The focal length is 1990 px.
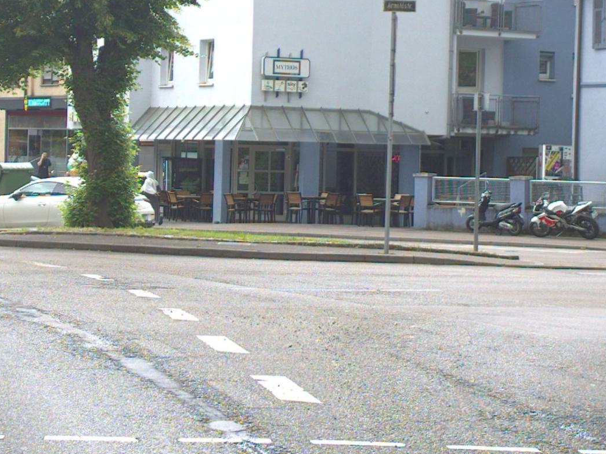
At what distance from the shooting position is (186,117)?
6011 centimetres

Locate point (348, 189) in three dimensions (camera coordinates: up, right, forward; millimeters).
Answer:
(1133, 1389, 60515)

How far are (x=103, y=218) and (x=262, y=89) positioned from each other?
18.8m

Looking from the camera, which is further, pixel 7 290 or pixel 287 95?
pixel 287 95

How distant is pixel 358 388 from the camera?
13329 millimetres

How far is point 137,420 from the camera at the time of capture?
11371 mm

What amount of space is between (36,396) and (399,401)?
2.30 metres

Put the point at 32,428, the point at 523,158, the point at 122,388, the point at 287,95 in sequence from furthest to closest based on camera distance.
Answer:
the point at 523,158 → the point at 287,95 → the point at 122,388 → the point at 32,428

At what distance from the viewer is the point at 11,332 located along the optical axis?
655 inches

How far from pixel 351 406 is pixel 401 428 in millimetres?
978

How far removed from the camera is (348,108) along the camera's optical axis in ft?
189

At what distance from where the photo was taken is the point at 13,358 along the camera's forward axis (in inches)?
576

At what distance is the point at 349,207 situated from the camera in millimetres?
55370

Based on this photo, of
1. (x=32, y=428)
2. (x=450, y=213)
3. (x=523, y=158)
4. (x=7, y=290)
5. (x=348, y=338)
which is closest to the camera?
(x=32, y=428)

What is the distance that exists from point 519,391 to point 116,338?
4058mm

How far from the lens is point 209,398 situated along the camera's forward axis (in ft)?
41.3

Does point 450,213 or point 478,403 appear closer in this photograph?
point 478,403

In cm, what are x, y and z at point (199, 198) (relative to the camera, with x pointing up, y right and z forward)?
(85, -314, 6010)

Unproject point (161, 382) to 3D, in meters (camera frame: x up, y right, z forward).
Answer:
(-1.03, -0.95, 13.29)

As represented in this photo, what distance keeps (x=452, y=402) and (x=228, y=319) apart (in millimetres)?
6166

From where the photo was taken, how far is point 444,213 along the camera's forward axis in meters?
52.4

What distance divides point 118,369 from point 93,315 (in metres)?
4.72

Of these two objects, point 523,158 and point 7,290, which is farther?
point 523,158
